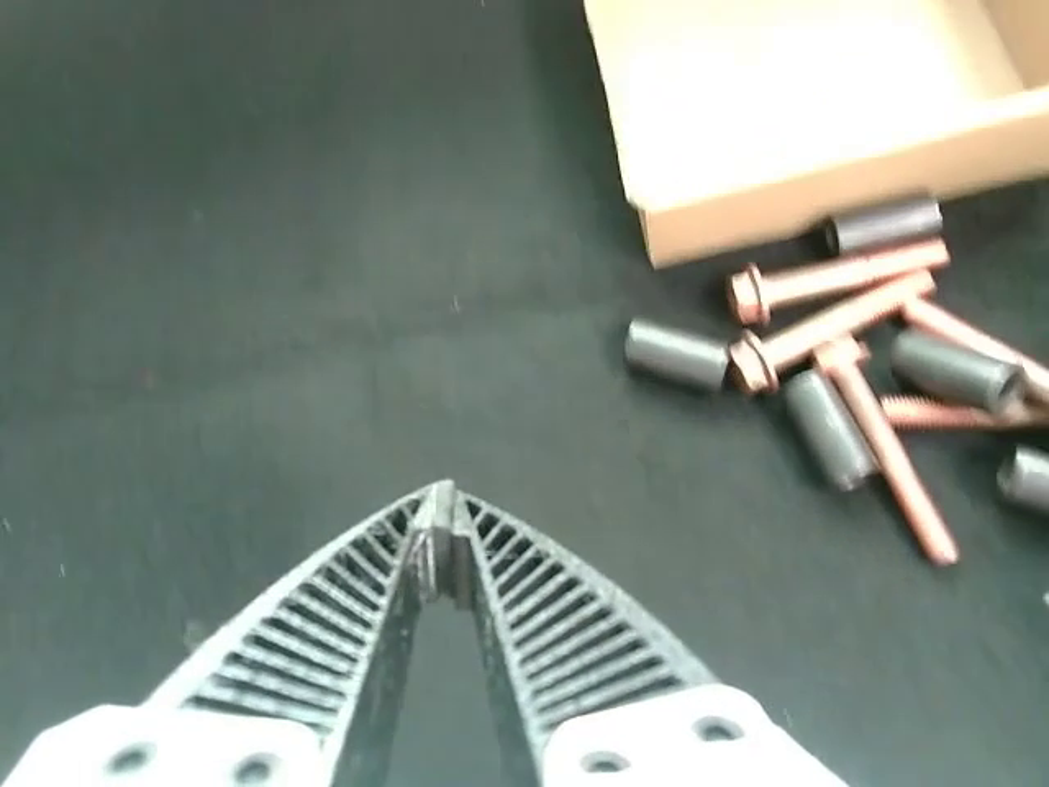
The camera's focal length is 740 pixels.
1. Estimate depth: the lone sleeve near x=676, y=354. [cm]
Looks like 24.8 centimeters.
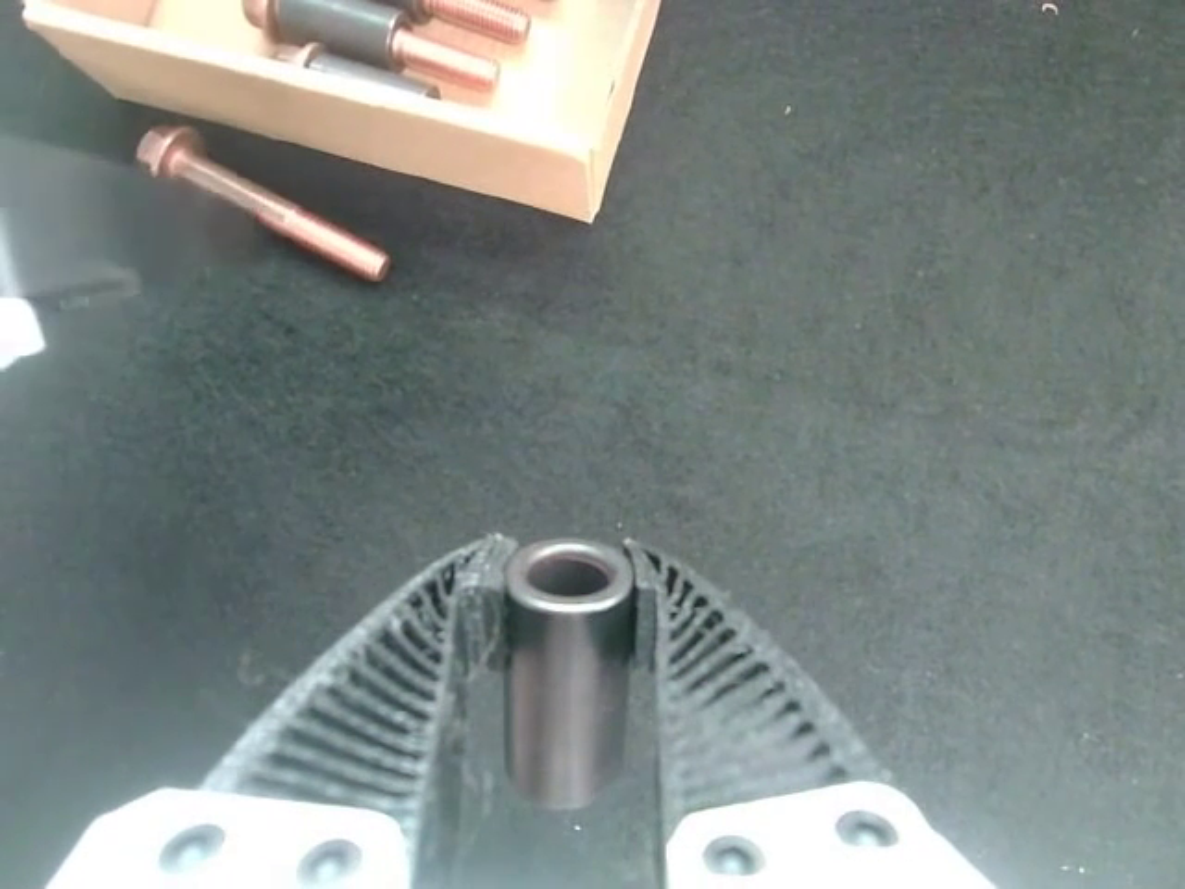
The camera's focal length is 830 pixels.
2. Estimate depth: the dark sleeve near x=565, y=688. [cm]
Looks like 12.1 centimeters.
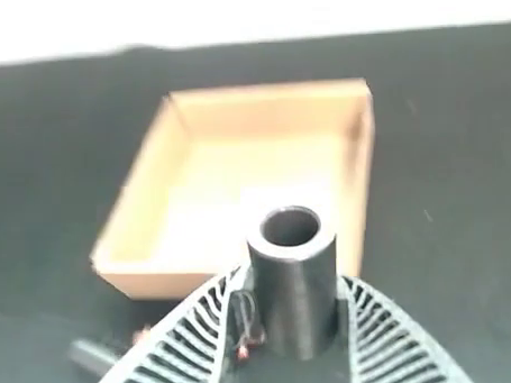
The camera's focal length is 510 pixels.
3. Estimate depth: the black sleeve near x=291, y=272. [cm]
Looks like 10.2 centimeters.
